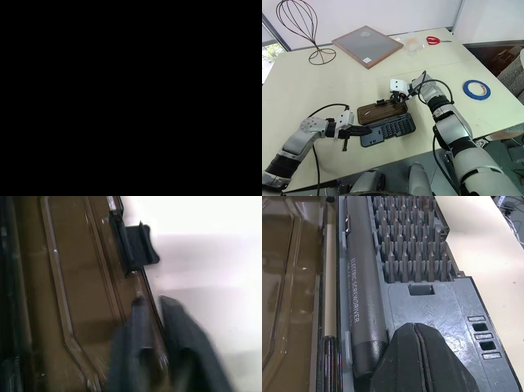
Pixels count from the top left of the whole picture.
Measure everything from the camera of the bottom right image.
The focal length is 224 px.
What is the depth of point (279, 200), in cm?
17.1
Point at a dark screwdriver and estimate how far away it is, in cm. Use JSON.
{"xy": [364, 312], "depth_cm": 9.9}
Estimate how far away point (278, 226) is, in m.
0.15
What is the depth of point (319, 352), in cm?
10.1
